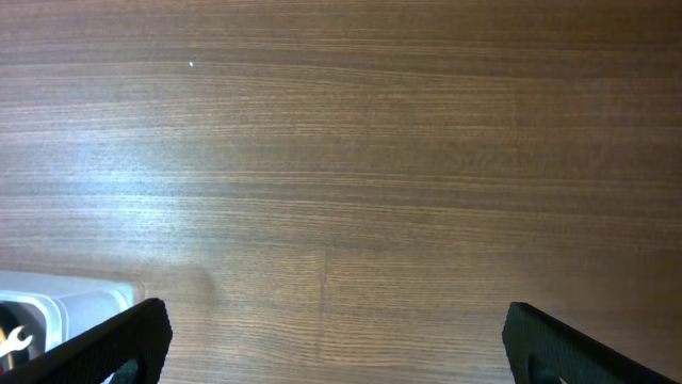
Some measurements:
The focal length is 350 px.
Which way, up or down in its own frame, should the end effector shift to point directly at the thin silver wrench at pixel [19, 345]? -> down
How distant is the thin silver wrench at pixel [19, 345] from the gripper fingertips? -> around 37.9 cm
